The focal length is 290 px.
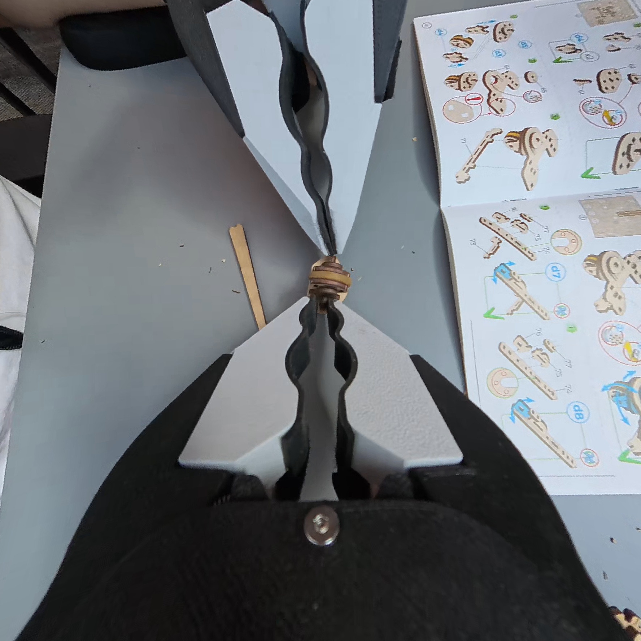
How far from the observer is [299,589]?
4.3 cm

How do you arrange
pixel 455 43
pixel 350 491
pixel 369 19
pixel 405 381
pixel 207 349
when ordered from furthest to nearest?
pixel 455 43 > pixel 207 349 > pixel 350 491 > pixel 369 19 > pixel 405 381

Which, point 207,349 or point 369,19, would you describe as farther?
point 207,349

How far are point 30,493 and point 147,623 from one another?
0.19 meters

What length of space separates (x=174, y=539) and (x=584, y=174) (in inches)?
9.38

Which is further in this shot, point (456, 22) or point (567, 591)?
point (456, 22)

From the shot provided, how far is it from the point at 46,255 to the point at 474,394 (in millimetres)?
280

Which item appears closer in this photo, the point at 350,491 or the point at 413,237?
the point at 350,491

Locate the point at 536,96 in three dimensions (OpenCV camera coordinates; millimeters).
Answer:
(128, -132, 171)

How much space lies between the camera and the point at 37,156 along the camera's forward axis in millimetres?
364

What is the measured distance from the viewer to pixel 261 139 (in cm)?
12.7

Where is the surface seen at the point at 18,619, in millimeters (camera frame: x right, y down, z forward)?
(-151, 150, 148)

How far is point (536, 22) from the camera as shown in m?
0.19

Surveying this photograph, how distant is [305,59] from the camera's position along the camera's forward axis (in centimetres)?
16.6

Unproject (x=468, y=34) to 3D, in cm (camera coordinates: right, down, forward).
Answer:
(10.0, -19.3, 19.6)

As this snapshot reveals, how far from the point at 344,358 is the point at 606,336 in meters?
0.14

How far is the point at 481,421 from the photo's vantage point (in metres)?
0.07

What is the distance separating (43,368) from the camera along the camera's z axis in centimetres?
18.0

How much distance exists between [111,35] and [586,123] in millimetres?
323

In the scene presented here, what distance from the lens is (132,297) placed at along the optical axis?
0.18 meters

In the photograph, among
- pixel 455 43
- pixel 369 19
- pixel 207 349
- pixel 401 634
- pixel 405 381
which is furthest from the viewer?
pixel 455 43

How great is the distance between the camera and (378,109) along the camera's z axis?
0.383ft

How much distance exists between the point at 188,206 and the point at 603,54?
27.4 cm
